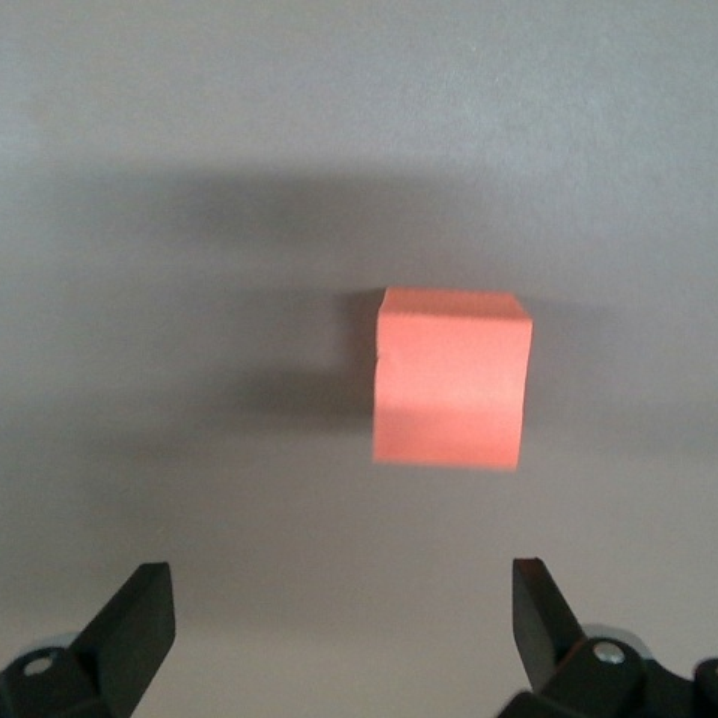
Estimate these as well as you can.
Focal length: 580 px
Centering the claw on the orange block means moving it 0.04 meters right and 0.06 meters up.
The z-distance from the camera to the orange block is 0.23 meters.
